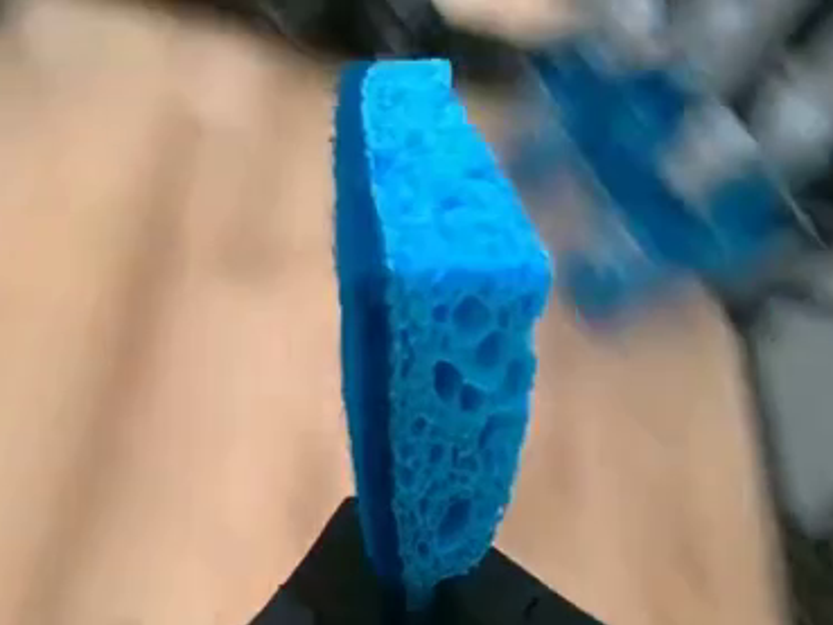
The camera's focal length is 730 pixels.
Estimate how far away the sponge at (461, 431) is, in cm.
7.1
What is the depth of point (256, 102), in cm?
60.9
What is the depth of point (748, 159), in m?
0.468
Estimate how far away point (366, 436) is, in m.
0.073
